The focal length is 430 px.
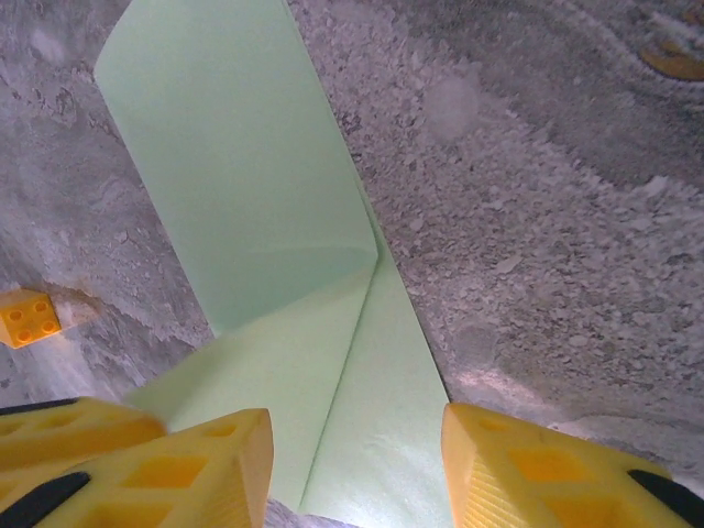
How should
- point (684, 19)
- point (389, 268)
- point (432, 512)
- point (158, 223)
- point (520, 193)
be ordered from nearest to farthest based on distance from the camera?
point (684, 19)
point (520, 193)
point (389, 268)
point (432, 512)
point (158, 223)

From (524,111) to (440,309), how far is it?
0.049 metres

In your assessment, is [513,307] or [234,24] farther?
[234,24]

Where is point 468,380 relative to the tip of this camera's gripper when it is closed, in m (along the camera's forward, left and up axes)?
(0.014, -0.028, 0.007)

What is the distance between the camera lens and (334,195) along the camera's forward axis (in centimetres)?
11.5

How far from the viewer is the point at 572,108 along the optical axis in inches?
2.93

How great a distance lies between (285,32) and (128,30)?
79 millimetres

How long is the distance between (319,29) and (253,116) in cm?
3.4

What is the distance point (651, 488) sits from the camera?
58mm

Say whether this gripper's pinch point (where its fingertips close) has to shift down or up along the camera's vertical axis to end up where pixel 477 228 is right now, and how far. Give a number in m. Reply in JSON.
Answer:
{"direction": "up", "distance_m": 0.043}

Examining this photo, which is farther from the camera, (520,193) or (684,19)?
(520,193)

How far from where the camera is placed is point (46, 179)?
24.9cm

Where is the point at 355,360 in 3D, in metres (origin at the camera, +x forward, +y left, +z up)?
(0.131, -0.001, -0.029)

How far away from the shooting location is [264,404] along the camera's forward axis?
0.566 ft

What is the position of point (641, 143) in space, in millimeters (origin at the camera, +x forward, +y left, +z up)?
(70, -47, 20)

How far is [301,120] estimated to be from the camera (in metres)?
0.114

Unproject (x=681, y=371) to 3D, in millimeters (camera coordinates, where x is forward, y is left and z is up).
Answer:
(77, -59, -19)

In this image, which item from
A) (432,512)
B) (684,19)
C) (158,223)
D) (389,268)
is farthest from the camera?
(158,223)

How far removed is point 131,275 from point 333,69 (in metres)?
0.165

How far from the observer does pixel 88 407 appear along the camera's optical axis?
11.6 centimetres

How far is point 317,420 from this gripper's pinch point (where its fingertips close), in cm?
6.6

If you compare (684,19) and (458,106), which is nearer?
(684,19)

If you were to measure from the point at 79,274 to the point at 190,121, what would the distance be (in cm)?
17.6

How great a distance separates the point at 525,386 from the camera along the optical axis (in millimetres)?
98

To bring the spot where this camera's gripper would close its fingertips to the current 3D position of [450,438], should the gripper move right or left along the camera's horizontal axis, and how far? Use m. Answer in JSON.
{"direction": "right", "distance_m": 0.018}

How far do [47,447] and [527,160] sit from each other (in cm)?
12.6

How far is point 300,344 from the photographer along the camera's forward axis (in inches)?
5.75
